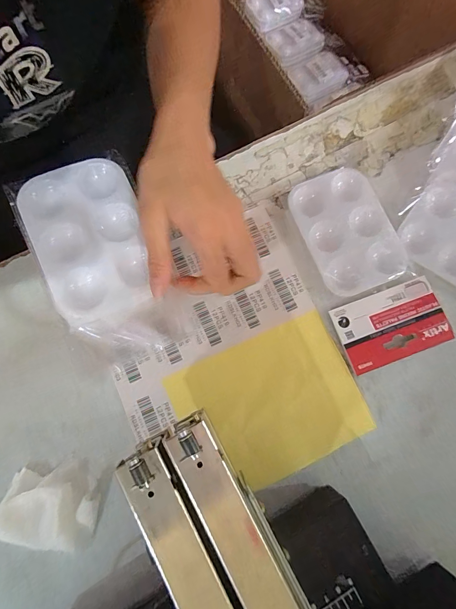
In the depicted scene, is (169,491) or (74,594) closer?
(169,491)

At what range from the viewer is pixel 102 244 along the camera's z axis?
0.831 ft

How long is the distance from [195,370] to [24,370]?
151 millimetres

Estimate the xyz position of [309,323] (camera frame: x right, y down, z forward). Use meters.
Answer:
(0.078, 0.018, 0.314)

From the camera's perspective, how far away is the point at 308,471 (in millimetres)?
290

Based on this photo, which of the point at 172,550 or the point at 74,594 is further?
the point at 74,594

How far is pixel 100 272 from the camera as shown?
9.77 inches

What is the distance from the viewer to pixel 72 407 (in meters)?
0.285

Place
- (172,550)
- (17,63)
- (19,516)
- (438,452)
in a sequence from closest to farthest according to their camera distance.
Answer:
(172,550)
(17,63)
(19,516)
(438,452)

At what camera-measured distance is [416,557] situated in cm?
27.6

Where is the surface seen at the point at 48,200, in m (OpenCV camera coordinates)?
(-0.141, -0.082, 0.255)

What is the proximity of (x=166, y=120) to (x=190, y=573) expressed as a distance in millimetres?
279

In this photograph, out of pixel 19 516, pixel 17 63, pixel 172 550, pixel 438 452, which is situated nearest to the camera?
pixel 172 550

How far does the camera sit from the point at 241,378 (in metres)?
0.303

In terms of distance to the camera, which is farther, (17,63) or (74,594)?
(74,594)

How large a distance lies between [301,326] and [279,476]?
0.432 ft

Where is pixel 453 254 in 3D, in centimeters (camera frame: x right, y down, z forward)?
(22.2, -4.9, 32.5)

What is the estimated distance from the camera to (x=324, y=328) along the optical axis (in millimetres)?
313

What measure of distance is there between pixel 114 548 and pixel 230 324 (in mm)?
207

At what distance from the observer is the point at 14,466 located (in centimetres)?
27.4

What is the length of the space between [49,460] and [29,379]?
7.1 centimetres

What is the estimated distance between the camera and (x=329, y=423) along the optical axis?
0.293 m

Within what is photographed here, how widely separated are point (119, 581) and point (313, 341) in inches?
9.99
